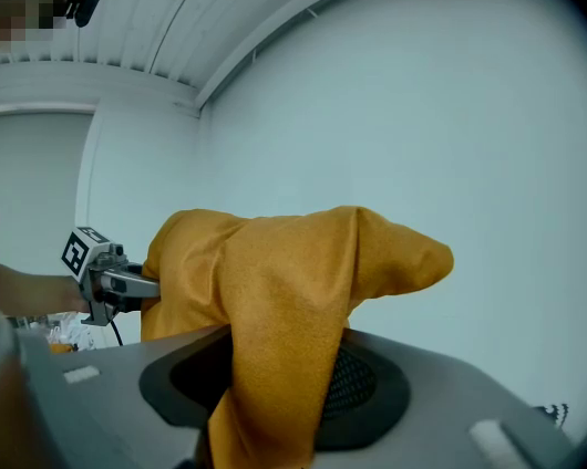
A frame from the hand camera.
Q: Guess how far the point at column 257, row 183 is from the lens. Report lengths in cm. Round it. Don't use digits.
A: one hundred fifteen centimetres
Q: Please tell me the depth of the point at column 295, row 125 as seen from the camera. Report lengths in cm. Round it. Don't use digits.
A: ninety-seven centimetres
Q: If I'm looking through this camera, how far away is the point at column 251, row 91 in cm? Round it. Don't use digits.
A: one hundred twenty-one centimetres
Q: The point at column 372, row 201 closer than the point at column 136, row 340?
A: yes
